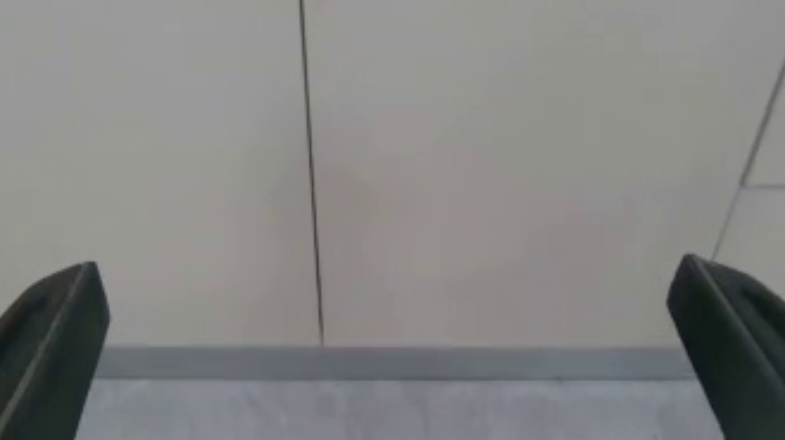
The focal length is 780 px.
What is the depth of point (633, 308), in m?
0.897
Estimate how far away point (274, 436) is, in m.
0.991
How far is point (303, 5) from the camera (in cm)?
65.5
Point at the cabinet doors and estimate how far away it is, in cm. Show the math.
Location: (529, 96)
Edge pixels: (312, 114), (764, 114)
Size in pixels = 764 - 312 = 452 px
True size ≈ 42.1 cm
Depth = focal length * true size / size in pixels = 780 * 42.1 / 452 = 72.7 cm
